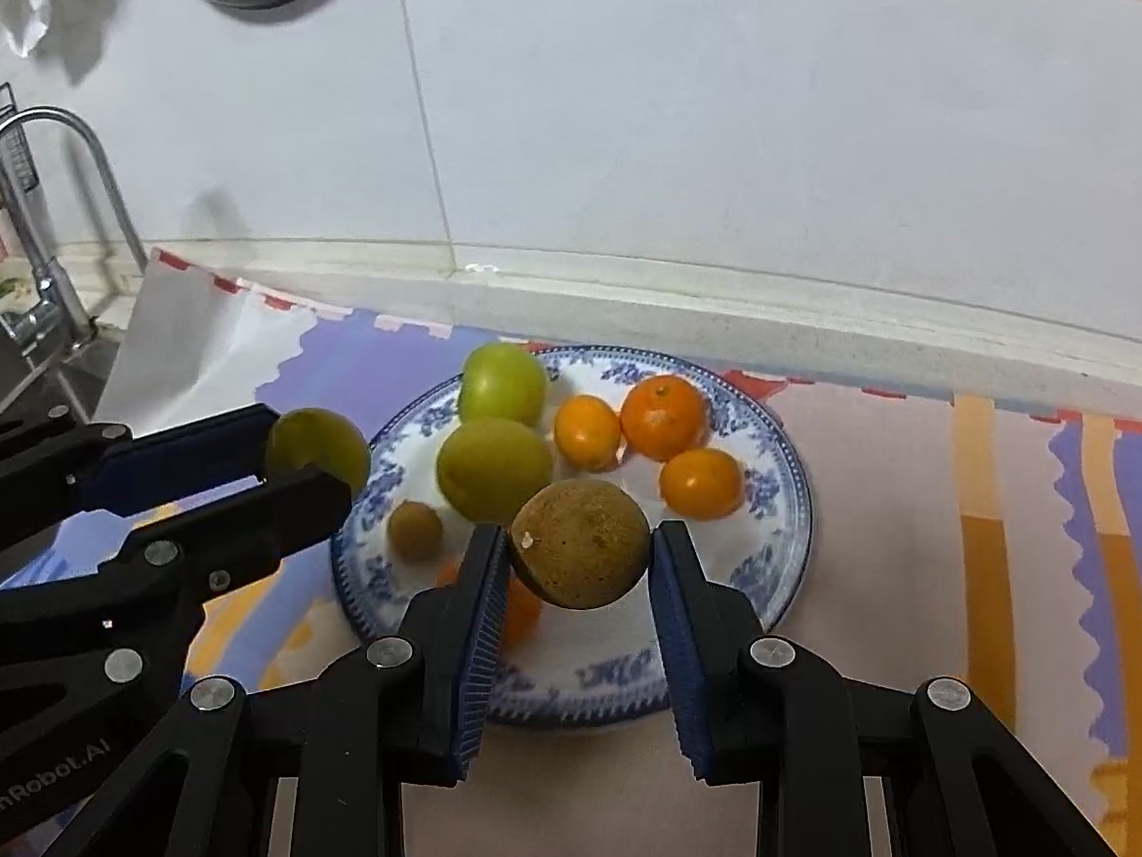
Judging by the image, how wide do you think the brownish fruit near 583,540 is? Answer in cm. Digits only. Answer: 2.6
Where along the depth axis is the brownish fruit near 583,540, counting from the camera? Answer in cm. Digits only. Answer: 10.7
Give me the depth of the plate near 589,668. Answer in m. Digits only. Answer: 0.206
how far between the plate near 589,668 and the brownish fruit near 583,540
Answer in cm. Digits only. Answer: 12.6
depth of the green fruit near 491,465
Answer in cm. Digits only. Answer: 24.7
